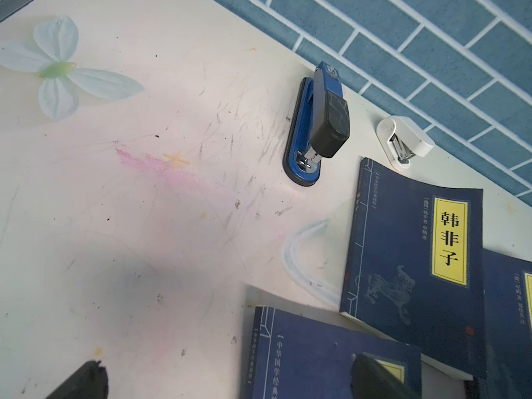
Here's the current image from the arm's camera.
If this image were rotated 180 degrees, which side of the gripper would the book located at 308,369 be on, left or right? Answer: left
Suppose the gripper picks items starting from the bottom of the frame and working up. Which of the book located at 308,369 or the stapler located at 320,121 does it pick first? Answer: the book
From the wrist camera's view, which side of the book located at 308,369 faces away from the gripper: left or right? Answer: right
